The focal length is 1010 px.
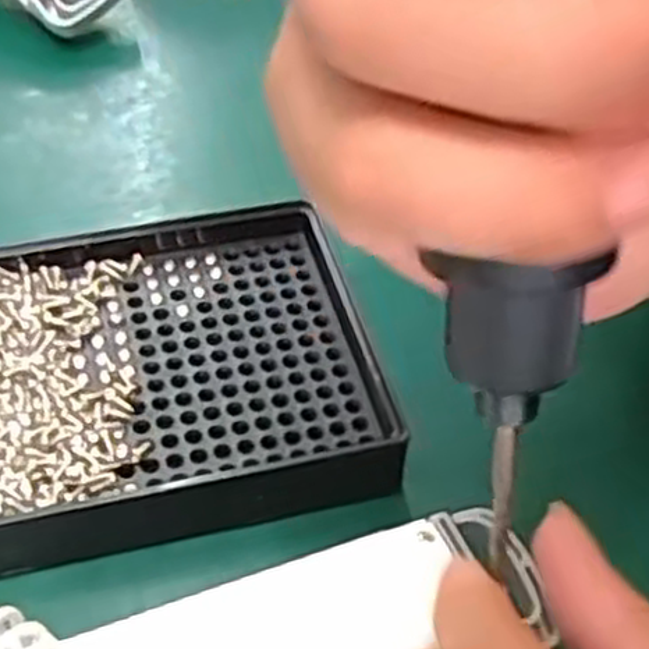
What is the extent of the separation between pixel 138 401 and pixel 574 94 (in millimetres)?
161

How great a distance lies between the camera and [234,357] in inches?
10.62

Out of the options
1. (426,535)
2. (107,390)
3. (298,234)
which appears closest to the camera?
(426,535)

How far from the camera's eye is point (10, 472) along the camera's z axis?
0.23m

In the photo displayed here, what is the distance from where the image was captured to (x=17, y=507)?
0.23 m

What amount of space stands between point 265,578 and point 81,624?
61mm

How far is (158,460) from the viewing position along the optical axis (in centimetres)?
24.7

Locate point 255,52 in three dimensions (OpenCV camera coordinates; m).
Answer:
(-0.026, -0.100, 0.390)

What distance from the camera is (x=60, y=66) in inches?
15.01

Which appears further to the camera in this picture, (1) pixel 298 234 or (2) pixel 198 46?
(2) pixel 198 46

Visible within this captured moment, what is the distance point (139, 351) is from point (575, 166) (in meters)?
0.16

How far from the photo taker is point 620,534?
0.26 m

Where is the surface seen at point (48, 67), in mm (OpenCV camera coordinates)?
(-101, -92, 380)

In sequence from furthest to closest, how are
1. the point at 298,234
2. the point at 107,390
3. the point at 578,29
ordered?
1. the point at 298,234
2. the point at 107,390
3. the point at 578,29

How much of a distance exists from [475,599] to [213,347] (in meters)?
0.12

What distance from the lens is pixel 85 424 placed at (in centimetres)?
24.9

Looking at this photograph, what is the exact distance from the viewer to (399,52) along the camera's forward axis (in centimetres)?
12.6

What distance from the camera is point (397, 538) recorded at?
0.728ft

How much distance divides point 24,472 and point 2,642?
0.06m

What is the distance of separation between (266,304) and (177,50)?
0.14 m

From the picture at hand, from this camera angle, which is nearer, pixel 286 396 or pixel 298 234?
pixel 286 396

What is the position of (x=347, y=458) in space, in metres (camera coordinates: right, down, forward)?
(0.005, 0.033, 0.240)
